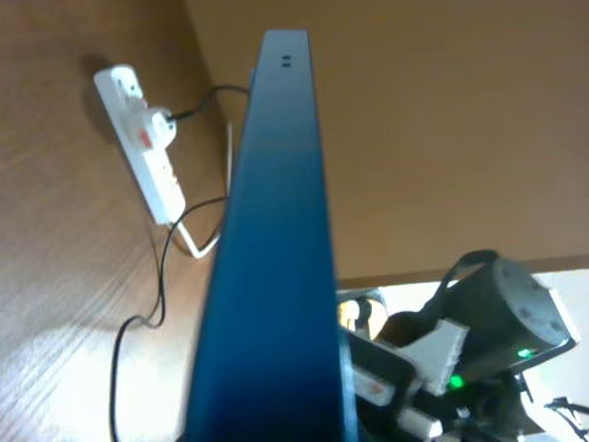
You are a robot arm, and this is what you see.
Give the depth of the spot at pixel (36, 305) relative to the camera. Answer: 338 mm.
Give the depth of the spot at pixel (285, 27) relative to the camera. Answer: 782 mm.
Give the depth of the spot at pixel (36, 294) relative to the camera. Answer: 340 mm.
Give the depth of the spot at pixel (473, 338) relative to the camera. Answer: 230 mm.
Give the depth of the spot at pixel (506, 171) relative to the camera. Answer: 829 mm.
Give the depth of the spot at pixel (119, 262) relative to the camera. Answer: 455 mm.
